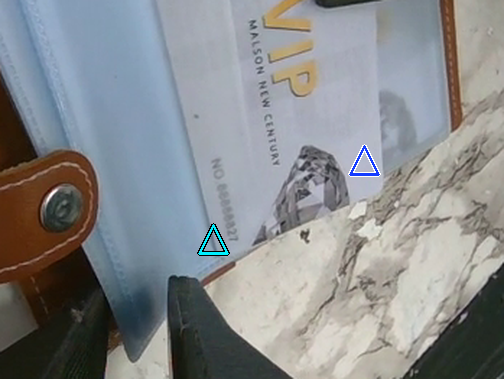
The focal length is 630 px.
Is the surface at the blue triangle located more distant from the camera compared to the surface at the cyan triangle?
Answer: Yes.
